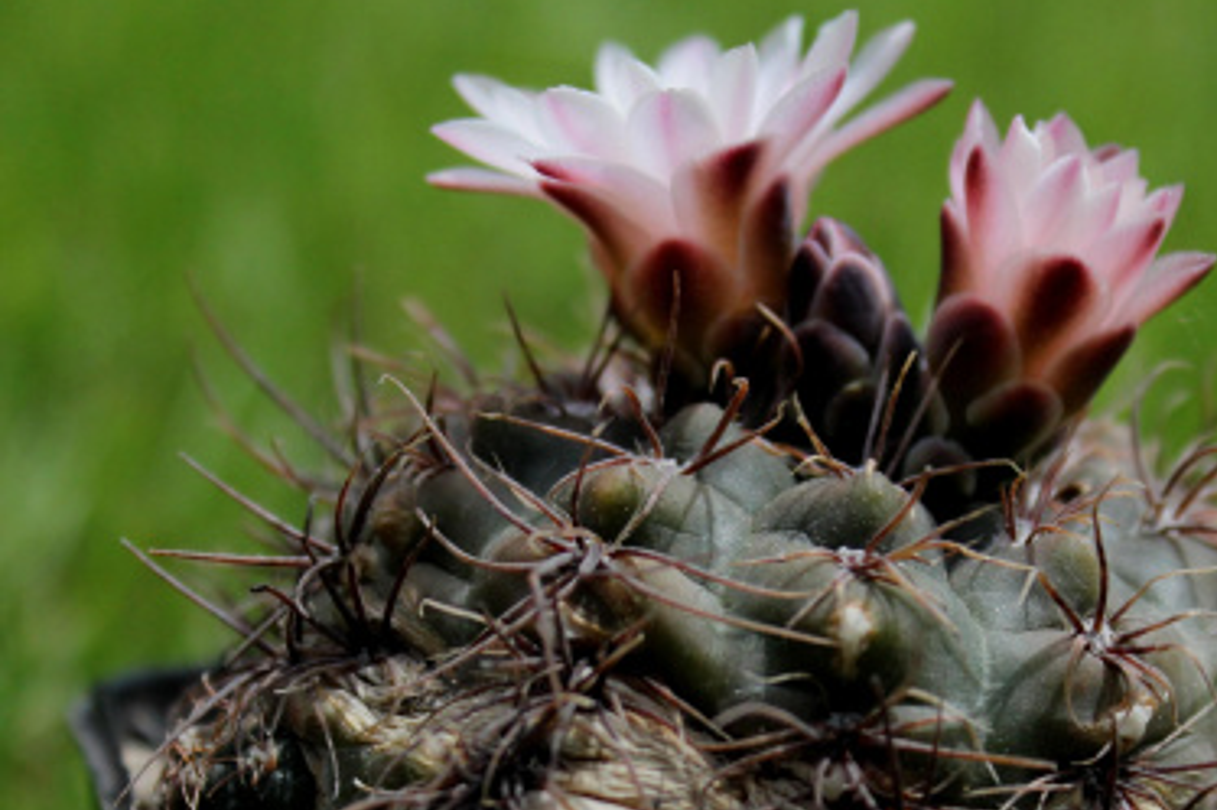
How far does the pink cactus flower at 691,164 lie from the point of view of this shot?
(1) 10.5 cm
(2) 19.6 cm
(2)
